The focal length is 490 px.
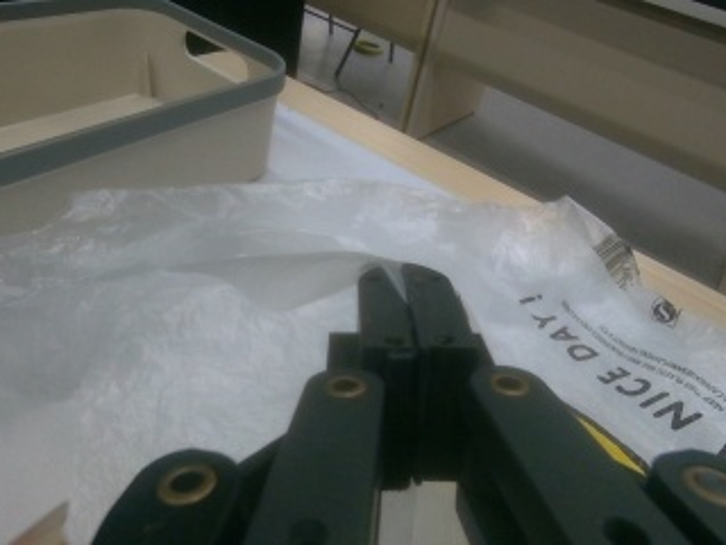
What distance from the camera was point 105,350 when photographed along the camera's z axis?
26.3 centimetres

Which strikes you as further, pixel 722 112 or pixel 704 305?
pixel 722 112

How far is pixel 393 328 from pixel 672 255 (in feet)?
6.376

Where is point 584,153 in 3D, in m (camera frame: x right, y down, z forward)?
(0.962, -0.519, 2.155)

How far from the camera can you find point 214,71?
41.9 centimetres

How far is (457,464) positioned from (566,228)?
0.287 metres

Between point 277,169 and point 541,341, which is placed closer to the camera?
point 541,341

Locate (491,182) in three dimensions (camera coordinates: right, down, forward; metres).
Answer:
(0.131, -0.092, 0.509)

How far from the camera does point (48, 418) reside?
231 millimetres

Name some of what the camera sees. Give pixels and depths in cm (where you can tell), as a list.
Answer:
- crumpled clear plastic bag (159, 296)
- bin (100, 87): 43.7 cm

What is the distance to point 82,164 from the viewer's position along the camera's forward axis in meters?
0.263

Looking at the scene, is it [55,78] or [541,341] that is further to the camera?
[55,78]

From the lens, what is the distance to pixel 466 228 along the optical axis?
12.60 inches

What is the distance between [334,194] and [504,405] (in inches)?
9.35

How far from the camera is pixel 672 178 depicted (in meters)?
2.138

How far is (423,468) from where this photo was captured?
0.264ft

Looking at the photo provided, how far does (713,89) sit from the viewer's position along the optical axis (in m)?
1.244

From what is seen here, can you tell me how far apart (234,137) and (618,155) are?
2261mm
